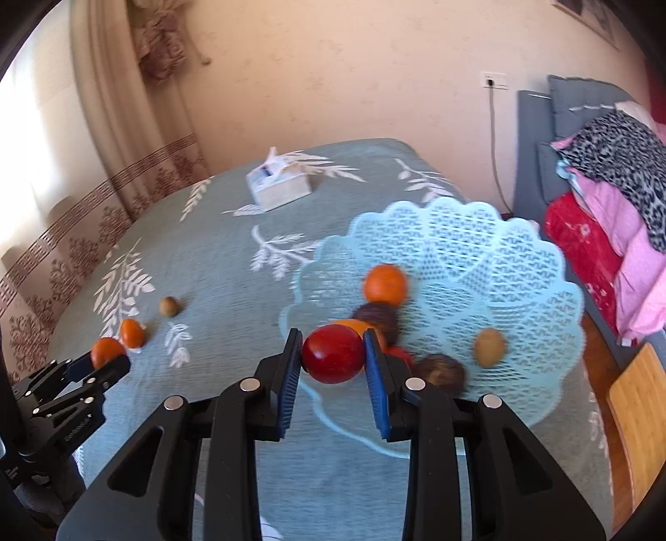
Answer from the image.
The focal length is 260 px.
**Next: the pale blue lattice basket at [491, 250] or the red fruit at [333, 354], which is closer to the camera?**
The red fruit.

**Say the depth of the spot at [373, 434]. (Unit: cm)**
11.3 centimetres.

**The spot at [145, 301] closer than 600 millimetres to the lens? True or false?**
True.

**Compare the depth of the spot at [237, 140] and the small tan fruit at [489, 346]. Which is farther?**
The spot at [237, 140].

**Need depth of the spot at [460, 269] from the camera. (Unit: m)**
0.218 metres.

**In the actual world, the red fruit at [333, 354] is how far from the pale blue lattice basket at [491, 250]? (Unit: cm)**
17.9 centimetres.

